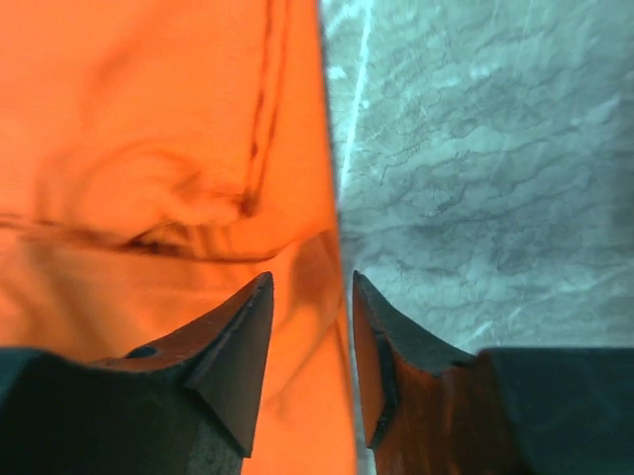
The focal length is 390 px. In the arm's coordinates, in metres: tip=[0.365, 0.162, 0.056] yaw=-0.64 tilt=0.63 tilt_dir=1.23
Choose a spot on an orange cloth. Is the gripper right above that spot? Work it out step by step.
Orange cloth: pixel (163, 133)
Spot straight below the gripper: (326, 261)
Error right in the picture ≈ -0.074 m
Error up in the picture ≈ 0.056 m
Picture right, in the arm's axes = (cos(yaw), sin(yaw)) = (cos(-0.64), sin(-0.64)) = (0.802, -0.597)
Picture up, in the arm's axes = (-sin(yaw), cos(yaw)) = (0.597, 0.802)
Move = error right * picture right + error up * picture up = -0.074 * (0.802, -0.597) + 0.056 * (0.597, 0.802) = (-0.026, 0.089) m
Goal = tip + move = (0.365, 0.162) + (-0.026, 0.089) = (0.339, 0.251) m
Distance to move = sqrt((-0.026)^2 + 0.089^2) = 0.093 m
Lined up (within 0.02 m)? 0.093 >= 0.02, so no
